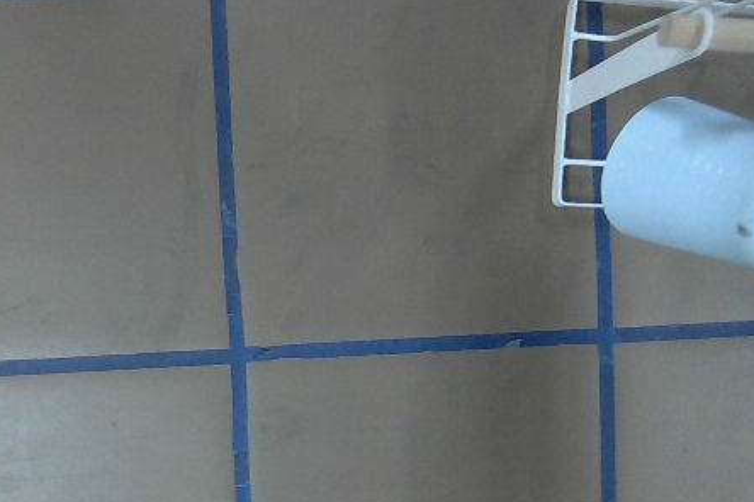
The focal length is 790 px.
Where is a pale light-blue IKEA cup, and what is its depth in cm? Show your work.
Position in the image: (703, 182)
Edges: (699, 253), (739, 118)
Span in pixels = √((739 - 699)² + (253 - 118)²) = 141 px
Physical span ≈ 6.5 cm
Distance = focal length × physical span / span in pixels = 790 × 6.5 / 141 = 36.4 cm
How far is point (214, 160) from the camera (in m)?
0.501
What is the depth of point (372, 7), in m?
0.497
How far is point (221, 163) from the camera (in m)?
0.502
